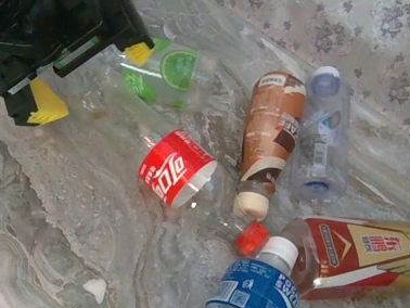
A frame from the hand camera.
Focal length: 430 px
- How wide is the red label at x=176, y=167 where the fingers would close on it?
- 5.7 cm
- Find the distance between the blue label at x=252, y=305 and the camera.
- 31.4 cm
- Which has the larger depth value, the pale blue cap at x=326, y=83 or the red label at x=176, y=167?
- the pale blue cap
